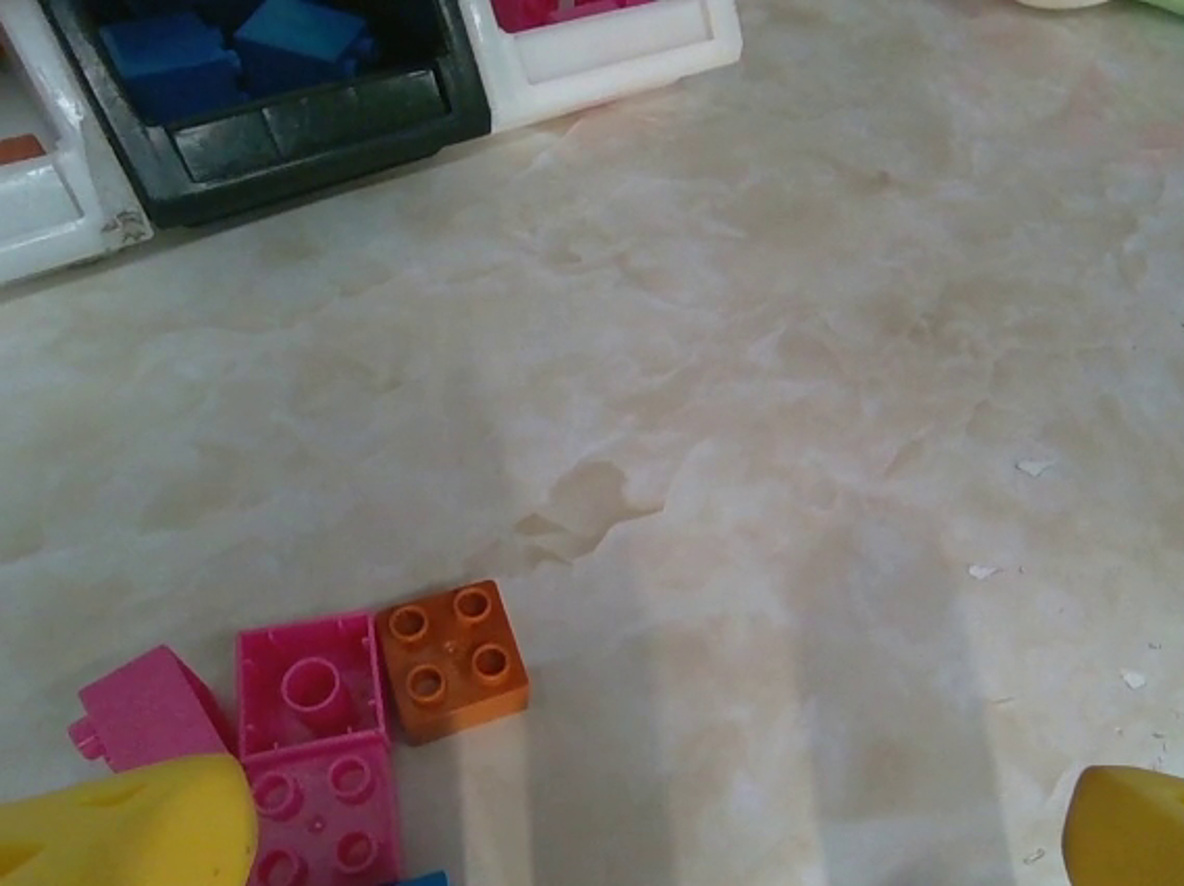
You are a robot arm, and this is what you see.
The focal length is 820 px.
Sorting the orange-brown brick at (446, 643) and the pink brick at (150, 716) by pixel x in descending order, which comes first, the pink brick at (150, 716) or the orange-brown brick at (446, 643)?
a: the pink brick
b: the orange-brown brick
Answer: b
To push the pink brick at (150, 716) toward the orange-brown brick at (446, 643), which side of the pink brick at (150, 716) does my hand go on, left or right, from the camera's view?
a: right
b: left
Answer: b
